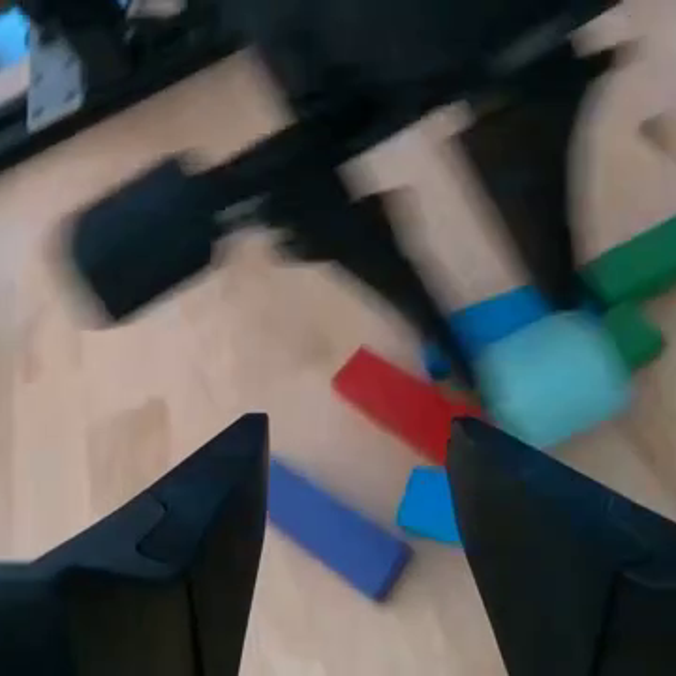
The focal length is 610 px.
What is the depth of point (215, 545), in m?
0.068
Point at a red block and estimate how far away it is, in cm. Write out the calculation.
Location: (399, 400)
Opposite edges: (386, 429), (420, 380)
Size in the image = √((420 - 386)² + (429 - 380)²) = 60 px
True size ≈ 2.6 cm
Distance = focal length × true size / size in the image = 610 × 2.6 / 60 = 26.4 cm
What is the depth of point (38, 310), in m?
0.396
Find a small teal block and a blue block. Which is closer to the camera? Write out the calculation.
Small teal block: pixel (553, 374), depth ≈ 16.2 cm
Blue block: pixel (352, 545), depth ≈ 23.6 cm
Depths: 16.2 < 23.6
Closer to the camera: small teal block
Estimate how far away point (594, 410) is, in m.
0.165
